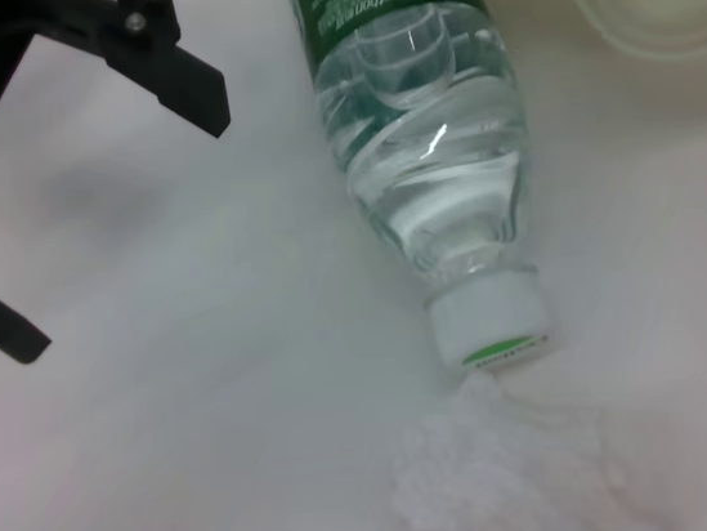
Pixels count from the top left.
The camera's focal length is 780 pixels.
Input: What distance is the point at <162, 311> from the camera at?
Output: 26 centimeters.
Input: Which is nearer in depth, the point at <331, 99> or the point at <544, 116>?
Output: The point at <331, 99>.
Input: What depth would a depth sensor at the camera report for the point at <381, 34>?
Output: 21 centimeters.
